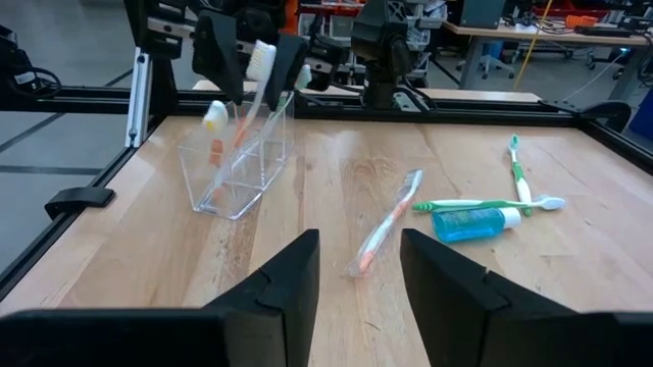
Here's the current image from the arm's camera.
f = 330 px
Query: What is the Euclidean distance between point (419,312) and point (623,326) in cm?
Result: 5.8 centimeters
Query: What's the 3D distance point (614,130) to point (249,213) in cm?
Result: 60.4 centimeters
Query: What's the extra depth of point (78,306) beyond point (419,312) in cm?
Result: 16.7 centimeters
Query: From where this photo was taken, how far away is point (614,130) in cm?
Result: 54.2 centimeters
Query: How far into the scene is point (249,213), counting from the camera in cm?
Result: 35.6 centimeters
